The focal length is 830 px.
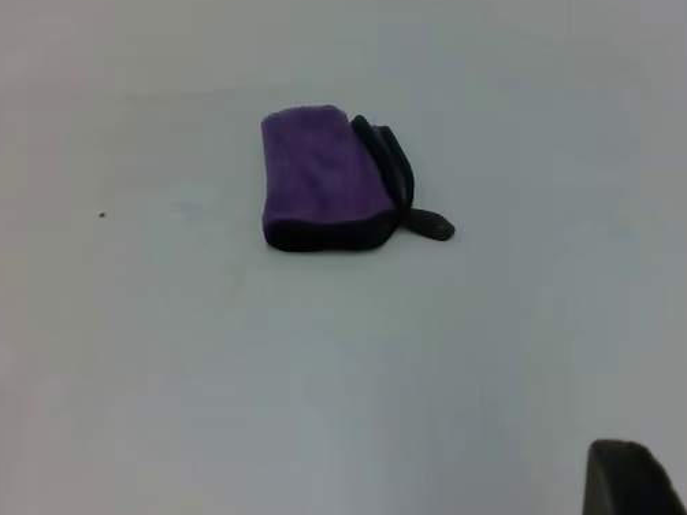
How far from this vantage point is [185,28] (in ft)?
2.30

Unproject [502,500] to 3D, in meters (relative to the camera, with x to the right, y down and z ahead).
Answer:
(0.092, 0.140, 0.477)

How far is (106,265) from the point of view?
57.2 centimetres

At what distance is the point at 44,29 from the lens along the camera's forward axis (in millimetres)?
700

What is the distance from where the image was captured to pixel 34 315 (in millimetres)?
551

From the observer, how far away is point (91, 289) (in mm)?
561

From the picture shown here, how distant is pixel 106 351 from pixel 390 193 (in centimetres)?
21.6

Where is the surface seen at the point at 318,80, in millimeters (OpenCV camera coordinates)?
(-20, -141, 667)

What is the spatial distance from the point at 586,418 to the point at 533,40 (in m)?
0.33

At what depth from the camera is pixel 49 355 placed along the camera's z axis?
534mm

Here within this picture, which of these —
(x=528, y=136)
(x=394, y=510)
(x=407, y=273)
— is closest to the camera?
(x=394, y=510)

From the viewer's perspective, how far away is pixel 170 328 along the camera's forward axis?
1.785 feet

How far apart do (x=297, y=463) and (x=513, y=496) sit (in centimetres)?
12.7

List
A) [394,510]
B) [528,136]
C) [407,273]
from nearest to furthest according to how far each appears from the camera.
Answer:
1. [394,510]
2. [407,273]
3. [528,136]

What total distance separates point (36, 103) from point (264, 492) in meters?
0.36

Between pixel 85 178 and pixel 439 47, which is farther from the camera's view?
pixel 439 47

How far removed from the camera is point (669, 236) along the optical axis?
0.58 meters

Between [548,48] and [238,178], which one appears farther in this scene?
[548,48]

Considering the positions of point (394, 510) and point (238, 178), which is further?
point (238, 178)

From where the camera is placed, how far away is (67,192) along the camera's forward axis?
60.6cm

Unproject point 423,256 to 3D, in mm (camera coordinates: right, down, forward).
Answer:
(55, 0, 572)

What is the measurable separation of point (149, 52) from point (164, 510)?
376 millimetres

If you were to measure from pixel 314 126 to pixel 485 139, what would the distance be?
5.14 inches
